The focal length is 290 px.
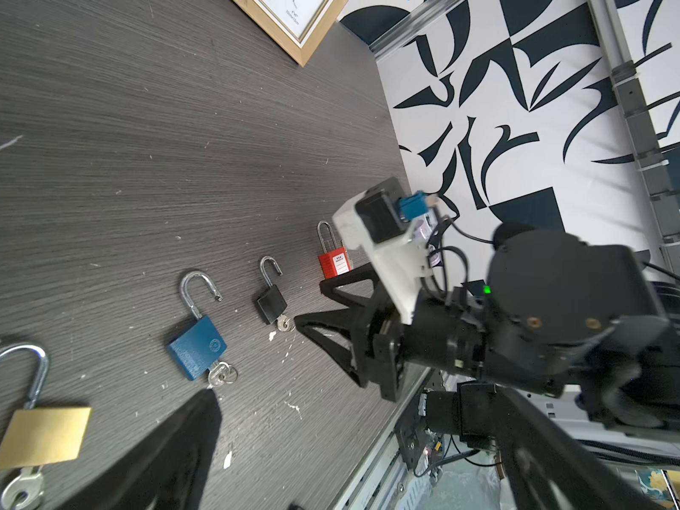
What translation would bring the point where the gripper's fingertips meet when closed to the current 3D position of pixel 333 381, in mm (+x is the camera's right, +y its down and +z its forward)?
(-10, 105, 279)

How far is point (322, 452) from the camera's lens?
0.339 metres

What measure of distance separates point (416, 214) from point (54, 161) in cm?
25.6

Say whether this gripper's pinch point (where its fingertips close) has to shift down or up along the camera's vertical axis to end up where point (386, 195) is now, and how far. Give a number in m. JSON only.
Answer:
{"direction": "up", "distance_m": 0.083}

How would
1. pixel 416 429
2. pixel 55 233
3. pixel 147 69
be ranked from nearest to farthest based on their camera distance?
pixel 55 233, pixel 147 69, pixel 416 429

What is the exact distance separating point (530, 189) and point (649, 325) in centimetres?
61.2

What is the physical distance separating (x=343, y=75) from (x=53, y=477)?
63.1 centimetres

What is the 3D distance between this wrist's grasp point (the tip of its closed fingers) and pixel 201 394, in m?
0.049

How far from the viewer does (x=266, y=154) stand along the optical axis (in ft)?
1.199

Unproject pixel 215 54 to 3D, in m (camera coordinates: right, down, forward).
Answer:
(-0.145, -0.221, 0.334)

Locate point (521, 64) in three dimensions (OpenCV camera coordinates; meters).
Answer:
(0.403, -0.395, 0.597)

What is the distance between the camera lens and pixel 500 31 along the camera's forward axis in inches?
24.03

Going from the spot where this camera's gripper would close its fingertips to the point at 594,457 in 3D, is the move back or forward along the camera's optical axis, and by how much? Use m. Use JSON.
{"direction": "back", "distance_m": 0.039}

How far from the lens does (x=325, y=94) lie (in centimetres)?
50.1

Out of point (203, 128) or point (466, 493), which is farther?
point (466, 493)

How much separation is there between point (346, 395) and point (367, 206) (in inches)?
11.32

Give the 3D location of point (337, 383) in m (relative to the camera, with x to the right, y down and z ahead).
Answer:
(-0.001, 0.157, 0.380)

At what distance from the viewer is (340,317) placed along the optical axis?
0.227 m

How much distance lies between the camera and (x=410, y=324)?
215mm

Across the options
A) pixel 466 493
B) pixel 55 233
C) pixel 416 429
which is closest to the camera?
pixel 55 233

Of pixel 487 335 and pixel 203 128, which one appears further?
pixel 203 128

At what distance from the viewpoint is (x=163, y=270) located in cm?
24.8

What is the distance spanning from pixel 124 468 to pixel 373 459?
0.407 m

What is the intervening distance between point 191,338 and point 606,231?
2.471ft

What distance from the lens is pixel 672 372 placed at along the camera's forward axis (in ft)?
0.498

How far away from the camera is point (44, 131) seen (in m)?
0.208

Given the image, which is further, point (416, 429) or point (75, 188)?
point (416, 429)
